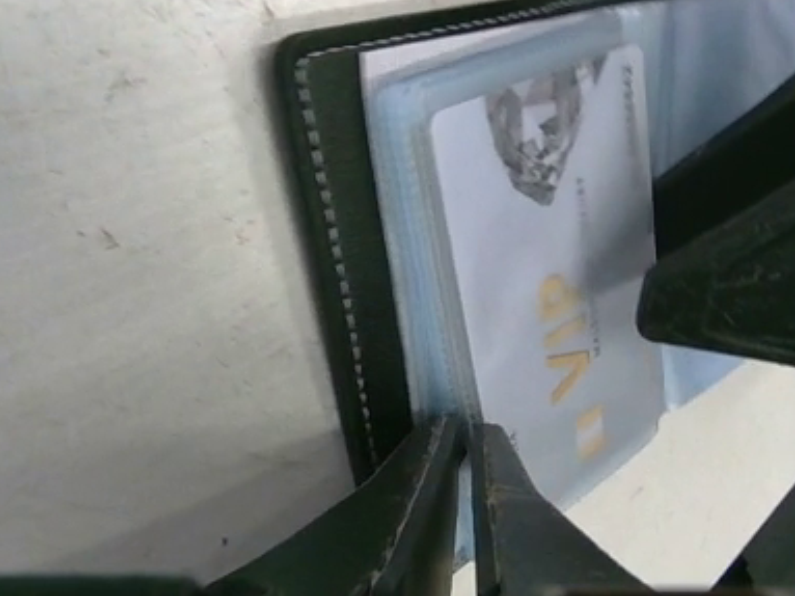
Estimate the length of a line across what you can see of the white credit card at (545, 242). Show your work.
Physical size ≈ 8.5 cm
Opposite edges: (535, 77), (561, 500)
Apparent size = √((561 − 535)² + (500 − 77)²) = 424 px
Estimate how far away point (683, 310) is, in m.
0.145
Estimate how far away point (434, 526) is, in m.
0.119
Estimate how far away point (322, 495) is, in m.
0.139
